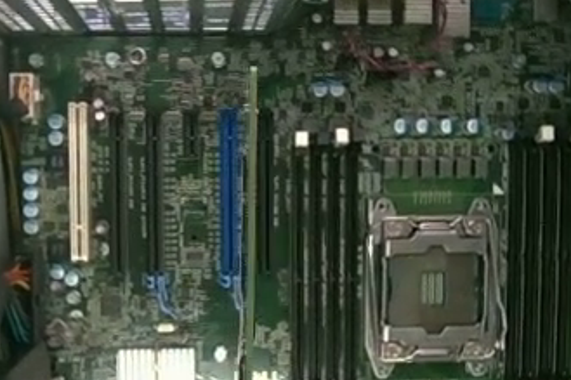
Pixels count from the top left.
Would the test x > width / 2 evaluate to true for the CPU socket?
yes
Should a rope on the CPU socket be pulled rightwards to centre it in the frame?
no
